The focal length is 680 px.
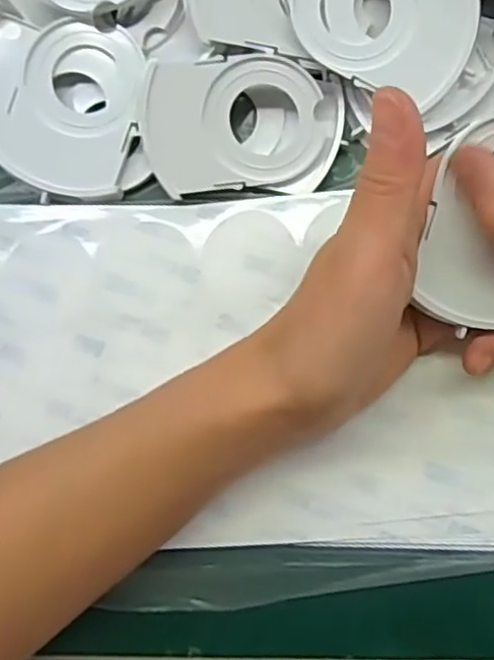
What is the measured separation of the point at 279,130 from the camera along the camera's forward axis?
301mm

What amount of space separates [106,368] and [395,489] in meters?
0.127

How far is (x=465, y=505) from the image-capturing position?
0.864 feet

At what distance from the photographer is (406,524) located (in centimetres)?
26.7

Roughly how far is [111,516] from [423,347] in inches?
4.97

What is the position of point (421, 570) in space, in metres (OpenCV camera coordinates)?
(0.070, 0.093, 0.270)

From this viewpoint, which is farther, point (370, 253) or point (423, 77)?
point (423, 77)

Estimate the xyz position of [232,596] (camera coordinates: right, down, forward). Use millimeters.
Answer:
(-3, 103, 285)

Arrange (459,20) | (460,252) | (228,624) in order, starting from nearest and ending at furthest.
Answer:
(460,252) → (459,20) → (228,624)

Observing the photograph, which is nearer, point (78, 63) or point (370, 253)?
point (370, 253)

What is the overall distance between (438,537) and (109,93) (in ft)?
0.757

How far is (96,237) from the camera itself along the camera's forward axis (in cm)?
30.5

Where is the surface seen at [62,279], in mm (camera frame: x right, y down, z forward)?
(-74, -23, 304)

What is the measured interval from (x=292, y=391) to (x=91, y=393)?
110 millimetres

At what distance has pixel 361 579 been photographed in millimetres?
275

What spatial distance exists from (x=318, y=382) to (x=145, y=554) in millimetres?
99

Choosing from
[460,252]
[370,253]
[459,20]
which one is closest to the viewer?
[370,253]

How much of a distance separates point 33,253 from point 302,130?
12.5 cm

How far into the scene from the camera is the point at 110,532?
24.9cm

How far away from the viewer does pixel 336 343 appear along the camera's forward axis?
20.5 cm

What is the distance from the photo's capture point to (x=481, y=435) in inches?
10.38

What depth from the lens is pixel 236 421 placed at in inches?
8.79

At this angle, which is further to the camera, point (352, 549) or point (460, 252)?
point (352, 549)
